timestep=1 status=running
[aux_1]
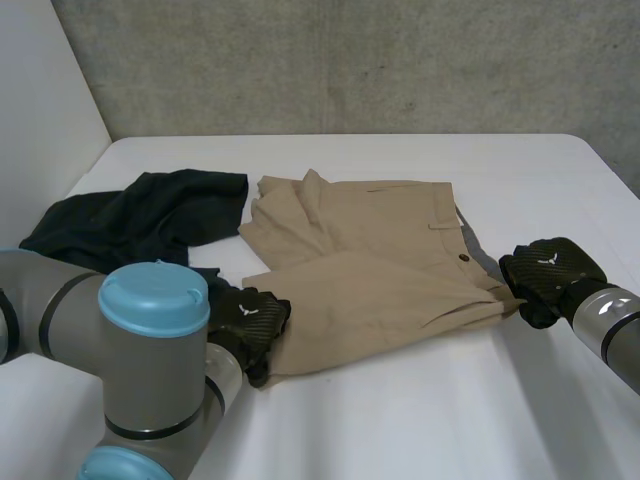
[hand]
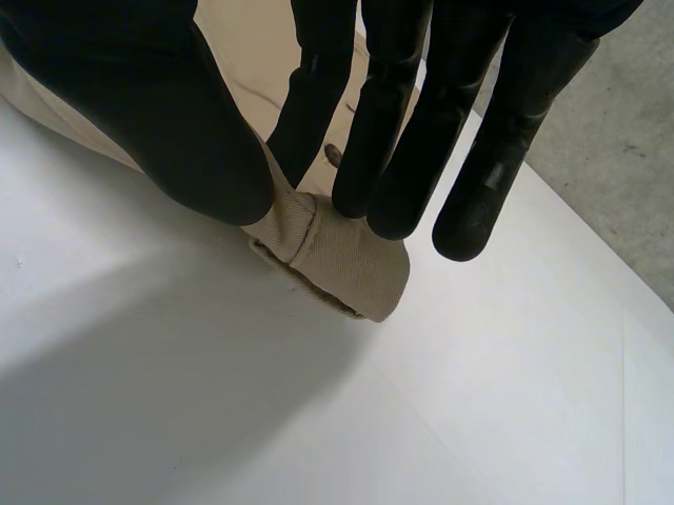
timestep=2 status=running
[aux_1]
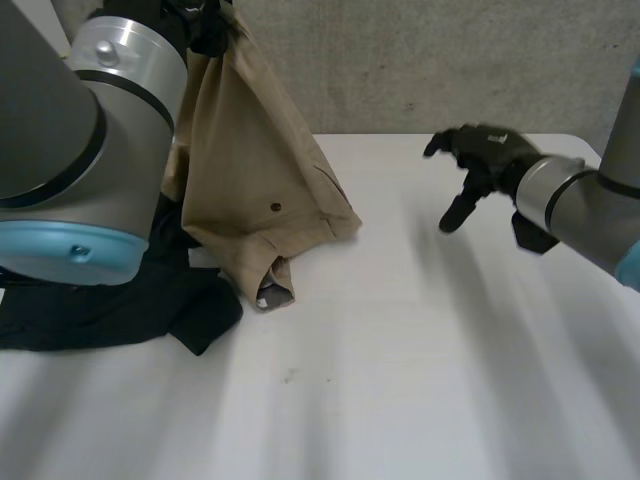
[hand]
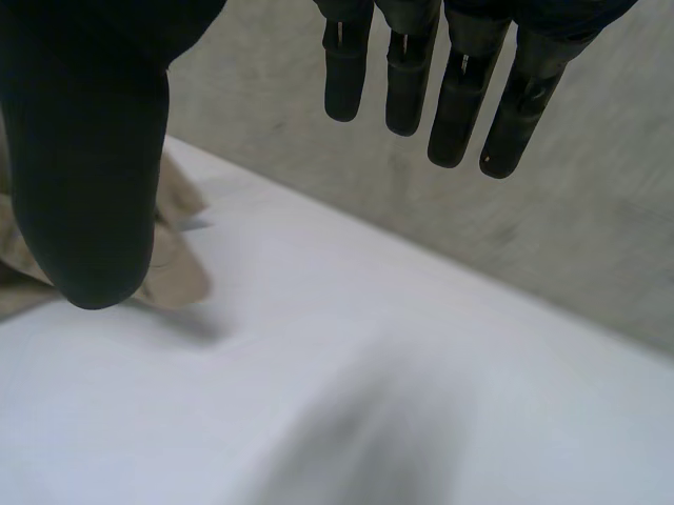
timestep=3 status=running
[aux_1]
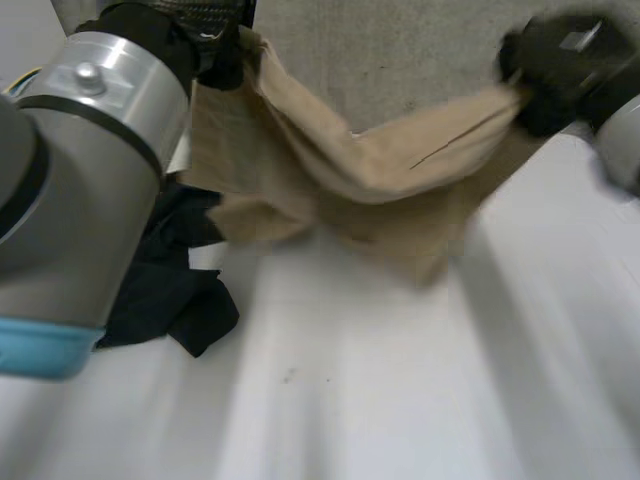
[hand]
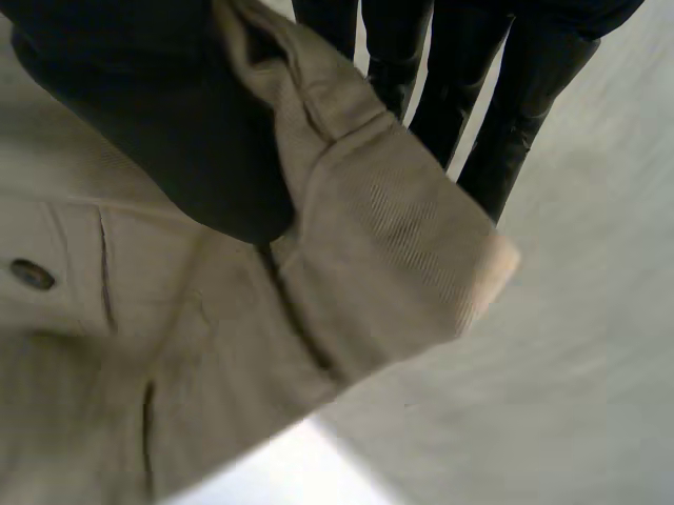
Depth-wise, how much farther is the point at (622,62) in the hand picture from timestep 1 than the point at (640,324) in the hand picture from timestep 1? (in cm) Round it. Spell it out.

Seven centimetres

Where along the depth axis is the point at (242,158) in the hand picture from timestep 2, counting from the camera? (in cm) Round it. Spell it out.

Seventy-nine centimetres

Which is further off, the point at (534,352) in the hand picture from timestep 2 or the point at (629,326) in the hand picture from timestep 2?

The point at (629,326) in the hand picture from timestep 2

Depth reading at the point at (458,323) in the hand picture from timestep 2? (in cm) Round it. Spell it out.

Forty-seven centimetres

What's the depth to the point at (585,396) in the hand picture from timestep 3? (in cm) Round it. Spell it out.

Fifty-seven centimetres

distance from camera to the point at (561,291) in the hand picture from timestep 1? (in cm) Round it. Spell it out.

Thirty-eight centimetres

